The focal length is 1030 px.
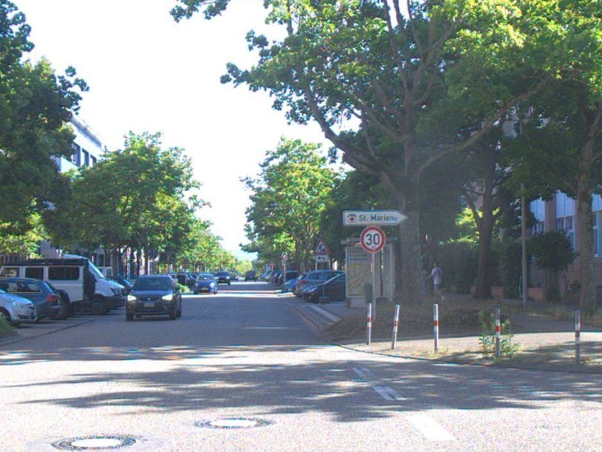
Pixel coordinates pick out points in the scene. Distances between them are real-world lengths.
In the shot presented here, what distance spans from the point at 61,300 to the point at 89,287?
7.45 feet

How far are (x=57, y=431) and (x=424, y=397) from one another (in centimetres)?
455

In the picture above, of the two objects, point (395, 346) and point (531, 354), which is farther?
point (395, 346)

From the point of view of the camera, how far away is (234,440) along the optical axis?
914 cm

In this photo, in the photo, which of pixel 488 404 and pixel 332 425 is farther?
pixel 488 404

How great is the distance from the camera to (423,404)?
11557 mm

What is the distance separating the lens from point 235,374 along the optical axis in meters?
15.4

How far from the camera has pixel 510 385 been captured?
1363 cm

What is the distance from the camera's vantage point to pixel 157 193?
69.7m

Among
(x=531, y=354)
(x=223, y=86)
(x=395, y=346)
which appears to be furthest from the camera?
(x=223, y=86)

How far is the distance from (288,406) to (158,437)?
7.66ft

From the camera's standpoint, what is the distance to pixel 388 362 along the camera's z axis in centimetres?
1746

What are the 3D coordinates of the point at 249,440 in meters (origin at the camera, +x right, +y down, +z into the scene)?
(-0.45, 1.80, 9.05)

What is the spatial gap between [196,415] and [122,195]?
59.3 metres

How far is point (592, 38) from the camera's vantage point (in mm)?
20172

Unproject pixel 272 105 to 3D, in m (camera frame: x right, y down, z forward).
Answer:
(-0.92, -3.62, 33.00)

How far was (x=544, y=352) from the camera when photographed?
1861cm

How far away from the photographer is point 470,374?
15402 mm

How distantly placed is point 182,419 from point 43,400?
2.59 m

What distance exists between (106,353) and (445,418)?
11.0m

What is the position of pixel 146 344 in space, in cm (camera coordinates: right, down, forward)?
(-348, 252, 2307)

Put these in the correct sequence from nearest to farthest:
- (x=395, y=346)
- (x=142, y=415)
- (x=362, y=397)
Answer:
1. (x=142, y=415)
2. (x=362, y=397)
3. (x=395, y=346)

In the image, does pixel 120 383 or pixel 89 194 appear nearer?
pixel 120 383
